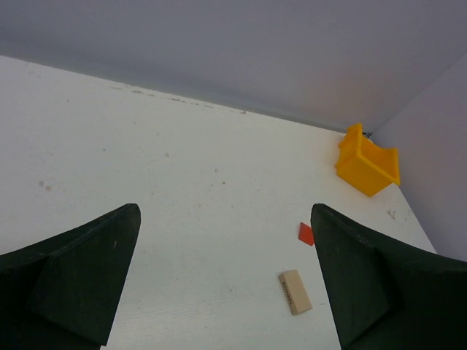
[request] Distance-wise, which is closer to the fingertips: the red block near (x=305, y=236) or the brown block near (x=290, y=281)?
Options: the red block | the brown block
[reply] the brown block
